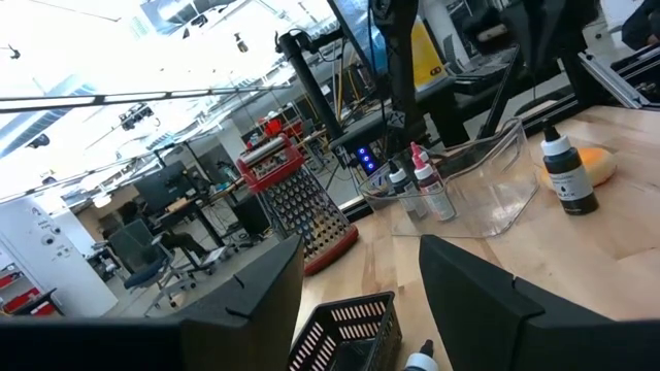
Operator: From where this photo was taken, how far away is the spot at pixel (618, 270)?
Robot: About 297 millimeters
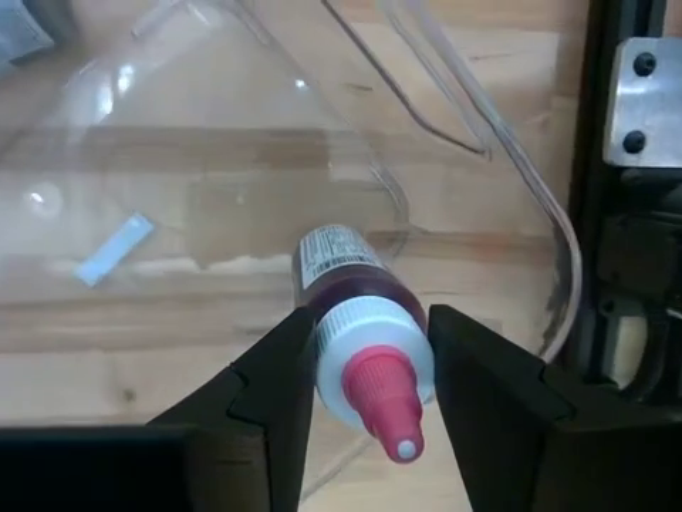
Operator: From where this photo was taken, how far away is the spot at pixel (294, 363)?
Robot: About 76 millimeters
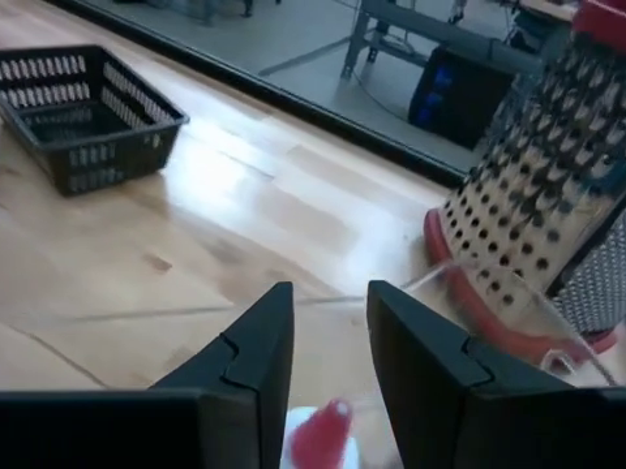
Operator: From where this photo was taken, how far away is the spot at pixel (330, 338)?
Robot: About 280 millimeters
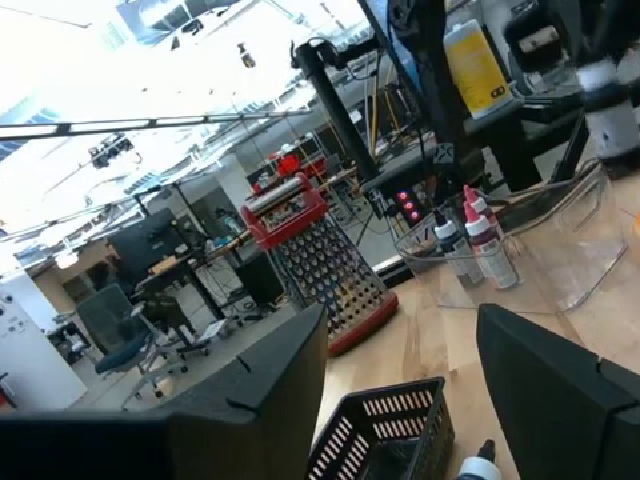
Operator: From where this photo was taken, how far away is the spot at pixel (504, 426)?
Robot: About 87 millimeters
